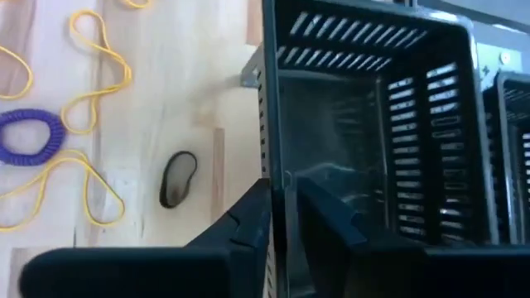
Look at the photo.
Along the approach direction, how far is the purple coil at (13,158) past the fingertips in centimetres?
Along the tool axis, the purple coil sits beyond the tool tip by 11.2 centimeters.
How far is the purple coil displaced sideways from the gripper fingers in centimetres?
For the fingers to line up with the purple coil, the hand should shift 22.1 centimeters to the left.
